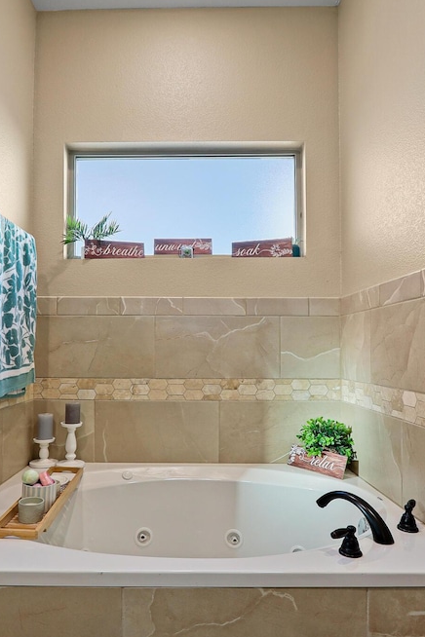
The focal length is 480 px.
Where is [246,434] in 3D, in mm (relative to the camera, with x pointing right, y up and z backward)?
(157, -555, -2254)

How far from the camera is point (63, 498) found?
5.45 ft

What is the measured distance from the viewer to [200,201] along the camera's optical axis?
2463mm

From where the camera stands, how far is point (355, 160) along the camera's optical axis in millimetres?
2178

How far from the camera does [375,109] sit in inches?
76.8

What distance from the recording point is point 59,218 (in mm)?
2345

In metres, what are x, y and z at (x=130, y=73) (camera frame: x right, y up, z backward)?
(-0.40, 1.18, -2.36)

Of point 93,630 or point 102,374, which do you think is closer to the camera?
point 93,630

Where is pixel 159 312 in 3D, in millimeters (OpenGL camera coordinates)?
(-256, 27, -2279)

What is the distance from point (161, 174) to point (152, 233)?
31 cm

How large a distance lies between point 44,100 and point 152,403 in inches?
61.9

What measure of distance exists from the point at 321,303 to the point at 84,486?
4.47 ft

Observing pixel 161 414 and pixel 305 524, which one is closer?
pixel 305 524

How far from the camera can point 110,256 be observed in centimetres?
234

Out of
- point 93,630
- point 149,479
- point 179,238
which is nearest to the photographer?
point 93,630

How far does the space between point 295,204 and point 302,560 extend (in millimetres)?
1742

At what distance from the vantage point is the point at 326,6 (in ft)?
7.94

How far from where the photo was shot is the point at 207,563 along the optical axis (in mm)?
1206

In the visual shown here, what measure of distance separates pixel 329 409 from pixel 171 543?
37.1 inches

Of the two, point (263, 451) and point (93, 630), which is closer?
point (93, 630)

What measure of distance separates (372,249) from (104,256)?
123 centimetres

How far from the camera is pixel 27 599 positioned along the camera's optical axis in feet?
3.74

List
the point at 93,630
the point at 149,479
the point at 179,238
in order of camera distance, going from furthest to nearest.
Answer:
the point at 179,238, the point at 149,479, the point at 93,630
